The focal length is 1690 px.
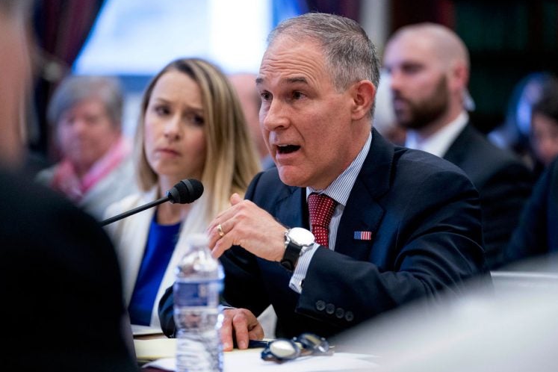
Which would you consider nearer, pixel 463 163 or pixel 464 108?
pixel 463 163

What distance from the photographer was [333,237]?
4375mm

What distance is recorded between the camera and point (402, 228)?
13.5 ft

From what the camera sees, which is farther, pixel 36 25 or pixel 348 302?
pixel 36 25

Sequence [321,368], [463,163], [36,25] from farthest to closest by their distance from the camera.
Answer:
[36,25], [463,163], [321,368]

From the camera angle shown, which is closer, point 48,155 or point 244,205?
point 244,205

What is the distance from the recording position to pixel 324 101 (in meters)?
4.47

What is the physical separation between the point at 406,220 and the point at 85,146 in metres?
6.83

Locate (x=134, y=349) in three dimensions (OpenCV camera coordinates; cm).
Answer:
(-29, 33, 339)

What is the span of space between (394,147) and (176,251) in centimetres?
136

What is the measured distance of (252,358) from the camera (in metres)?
3.37

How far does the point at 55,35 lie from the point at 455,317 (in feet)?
32.6

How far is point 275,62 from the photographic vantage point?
448 cm

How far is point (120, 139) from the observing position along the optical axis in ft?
36.0

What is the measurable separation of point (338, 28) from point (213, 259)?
4.75 ft

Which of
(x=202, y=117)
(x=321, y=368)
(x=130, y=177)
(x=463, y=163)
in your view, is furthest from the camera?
(x=130, y=177)

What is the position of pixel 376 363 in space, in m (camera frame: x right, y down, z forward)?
(0.14, 0.25, 2.38)

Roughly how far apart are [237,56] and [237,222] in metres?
9.01

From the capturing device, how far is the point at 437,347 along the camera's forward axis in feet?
5.21

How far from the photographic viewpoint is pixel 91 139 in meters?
10.8

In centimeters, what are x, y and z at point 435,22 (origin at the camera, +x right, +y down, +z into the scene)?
(130, -135, 1399)

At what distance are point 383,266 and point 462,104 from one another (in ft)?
18.3

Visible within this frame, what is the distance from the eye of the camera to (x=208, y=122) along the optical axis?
6110 mm
